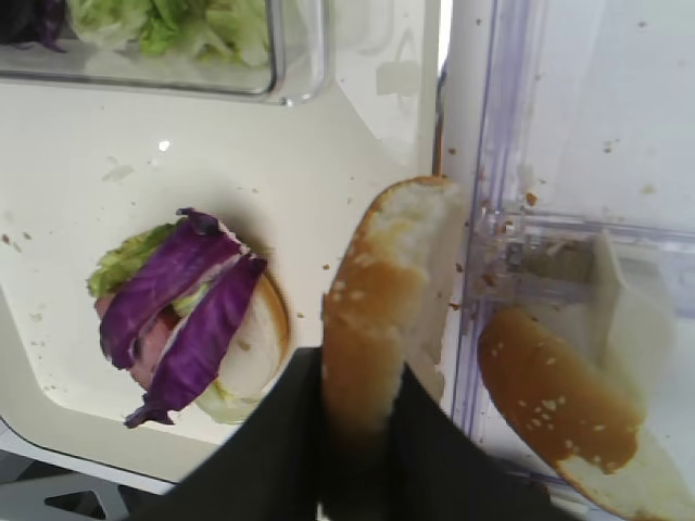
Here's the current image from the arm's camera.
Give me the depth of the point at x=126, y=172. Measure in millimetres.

Approximately 238 mm.

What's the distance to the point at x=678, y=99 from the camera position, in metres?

Approximately 0.167 m.

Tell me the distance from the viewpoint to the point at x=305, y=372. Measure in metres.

Approximately 0.103 m.

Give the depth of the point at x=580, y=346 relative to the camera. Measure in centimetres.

Approximately 17.3 cm.

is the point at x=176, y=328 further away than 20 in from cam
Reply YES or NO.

NO.

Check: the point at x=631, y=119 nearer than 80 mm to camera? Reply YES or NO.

NO.

